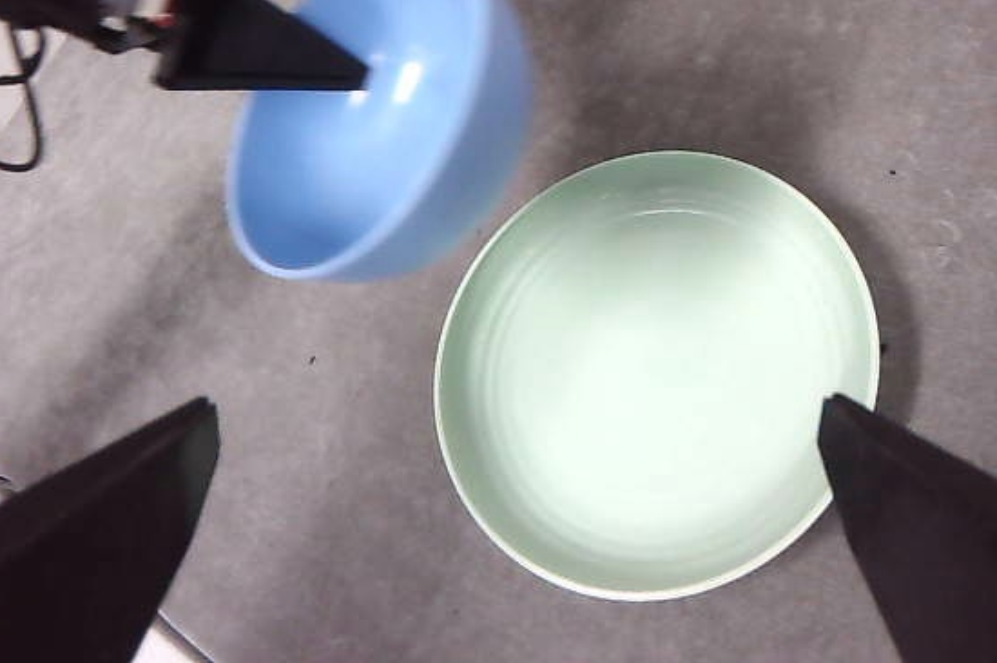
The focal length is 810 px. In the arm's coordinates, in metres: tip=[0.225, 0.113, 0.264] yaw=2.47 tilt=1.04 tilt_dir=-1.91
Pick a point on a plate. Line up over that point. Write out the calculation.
Plate: pixel (649, 374)
Where the gripper would land: (829, 630)
Error right in the picture ≈ -0.055 m
Error up in the picture ≈ 0.104 m
Picture right, in the arm's axes = (cos(yaw), sin(yaw)) = (cos(2.47), sin(2.47)) = (-0.783, 0.622)
Picture up, in the arm's axes = (-sin(yaw), cos(yaw)) = (-0.622, -0.783)
Move = error right · picture right + error up · picture up = -0.055 · (-0.783, 0.622) + 0.104 · (-0.622, -0.783) = (-0.022, -0.116) m
New position = tip + move = (0.225, 0.113) + (-0.022, -0.116) = (0.203, -0.003) m
Distance to move = √((-0.022)² + (-0.116)²) = 0.118 m
Lined up already (within 0.02 m)? 0.118 ≥ 0.02, so no
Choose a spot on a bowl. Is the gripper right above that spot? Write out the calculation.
Bowl: pixel (379, 102)
Where the gripper would land: (829, 630)
Error right in the picture ≈ -0.136 m
Error up in the picture ≈ 0.211 m
Picture right, in the arm's axes = (cos(yaw), sin(yaw)) = (cos(2.47), sin(2.47)) = (-0.783, 0.622)
Picture up, in the arm's axes = (-sin(yaw), cos(yaw)) = (-0.622, -0.783)
Move = error right · picture right + error up · picture up = -0.136 · (-0.783, 0.622) + 0.211 · (-0.622, -0.783) = (-0.025, -0.250) m
New position = tip + move = (0.225, 0.113) + (-0.025, -0.250) = (0.200, -0.137) m
Distance to move = √((-0.025)² + (-0.250)²) = 0.251 m
Lined up (within 0.02 m)? 0.251 ≥ 0.02, so no
